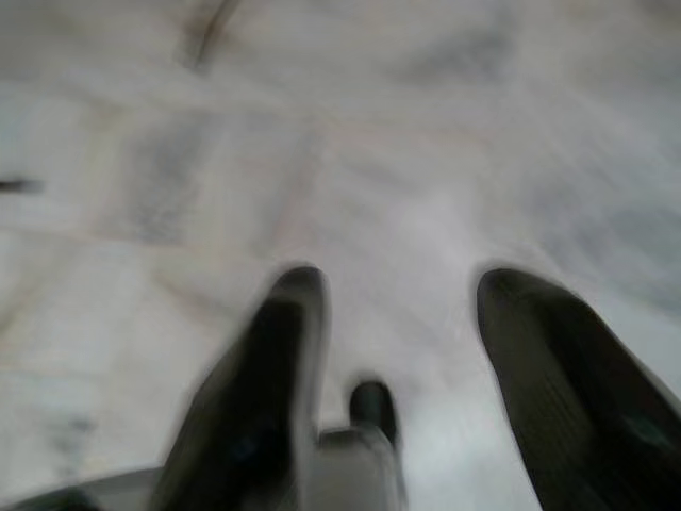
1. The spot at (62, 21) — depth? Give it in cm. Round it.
88 cm.
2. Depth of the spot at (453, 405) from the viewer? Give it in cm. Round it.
59 cm.
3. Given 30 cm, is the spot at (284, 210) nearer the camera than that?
No.
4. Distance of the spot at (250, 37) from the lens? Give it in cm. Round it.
82 cm.
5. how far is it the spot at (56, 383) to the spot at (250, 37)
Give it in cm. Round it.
73 cm.
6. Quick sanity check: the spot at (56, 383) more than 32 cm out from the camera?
Yes.
